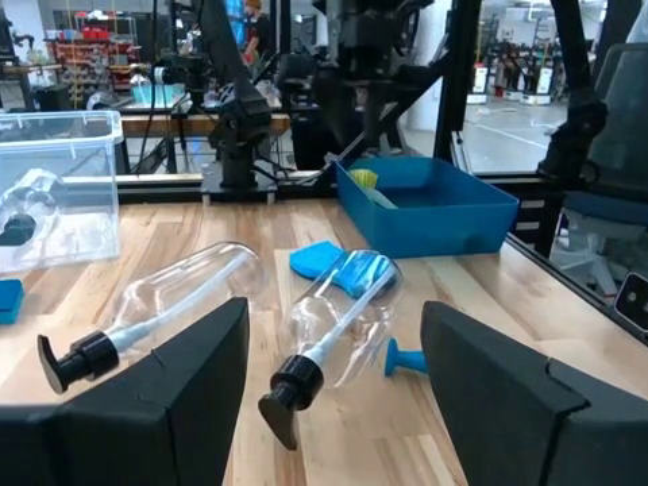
Q: Point <505, 296> and point <397, 456>: distance in cm? A rough figure will do.
A: 25 cm
Q: Need depth of point <519, 347> from the camera. In cm, please. A rough figure will do.
A: 8 cm
Q: What is the distance between point <494, 34> and point <519, 347>, measured point to point in cm? A rough figure will do.
A: 480 cm
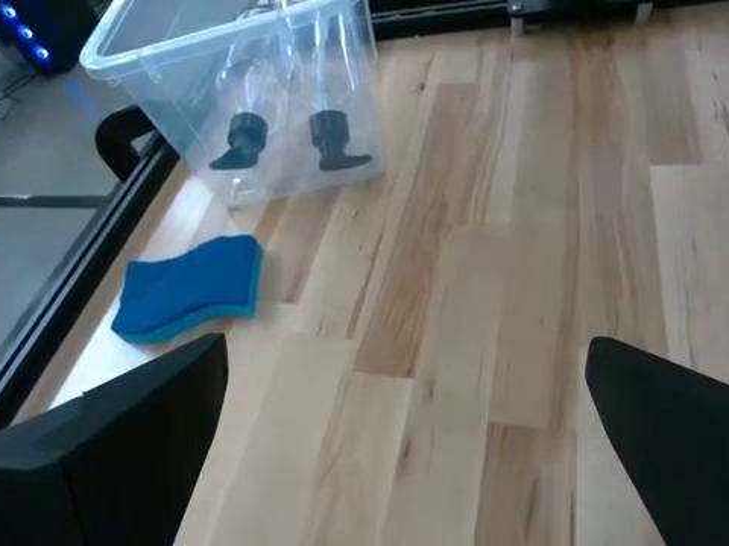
Q: Point <340, 114> and point <274, 511>: distance in cm? A rough figure will do.
A: 26 cm
Q: Need depth of point <293, 244> from the camera. In cm, please. A rough figure will do.
A: 38 cm
Q: What is the distance between point <293, 244> and point <488, 32>, measured point to point in cm? A rough figure will do.
A: 30 cm
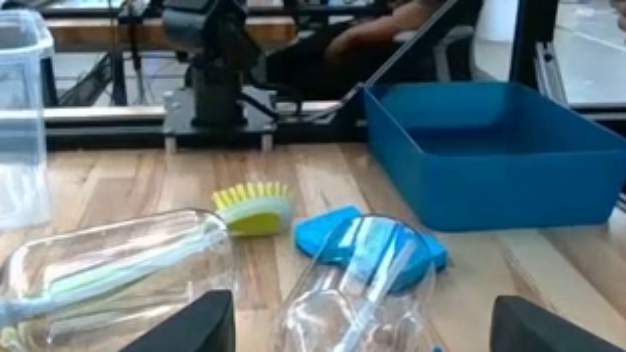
Q: Point <11, 23> and point <75, 45>: distance in cm? A rough figure will do.
A: 125 cm
Q: Need depth of point <11, 23> from the camera. In cm, please. A rough figure will do.
A: 65 cm
Q: What is the distance between point <5, 29> and point <282, 208>, measured point to point in cm? A rough figure will do.
A: 35 cm
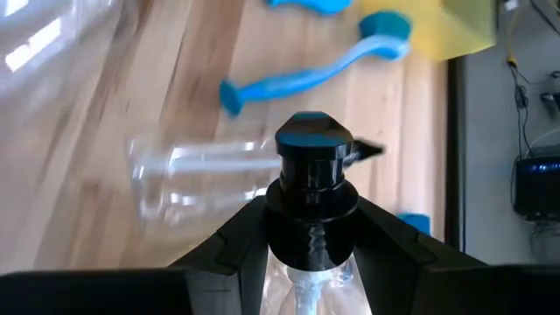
Q: Point <383, 204> and point <204, 111>: distance in cm? A rough figure will do.
A: 22 cm
Q: Need depth of point <204, 111> from the camera. In cm, please. A rough figure will do.
A: 23 cm
Q: What is the distance between point <48, 198> and point <183, 65>, measured point to point in cm? A rough figure will do.
A: 13 cm
